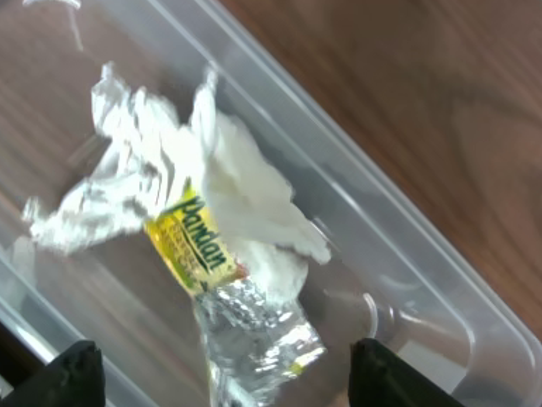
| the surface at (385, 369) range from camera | 8 cm |
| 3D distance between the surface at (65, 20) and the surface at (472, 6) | 25 cm |
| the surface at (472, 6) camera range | 31 cm |
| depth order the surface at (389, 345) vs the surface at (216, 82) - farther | the surface at (389, 345) |
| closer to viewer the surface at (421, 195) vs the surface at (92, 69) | the surface at (92, 69) |
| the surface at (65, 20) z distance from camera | 25 cm |
